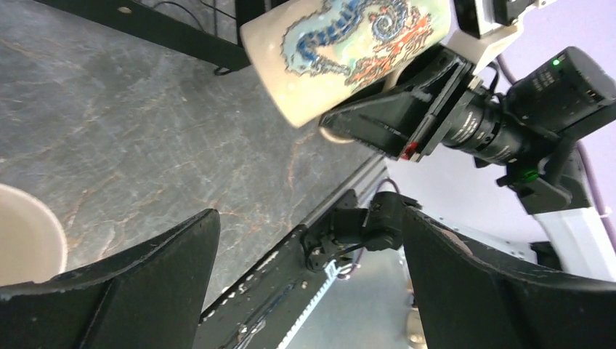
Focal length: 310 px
Need the farther of point column 36, row 94 and point column 205, row 301 from the camera.
point column 205, row 301
200mm: is point column 425, row 92 farther than that from the camera? Reply YES or NO.
YES
What is the distance between the camera and point column 327, row 83?
~228mm
Point column 405, row 203 — depth?
~500mm
How far is point column 59, row 174 from where the picture was taken?
~253mm
How far does point column 598, row 38 lie from the point of view of this shot?
~533mm
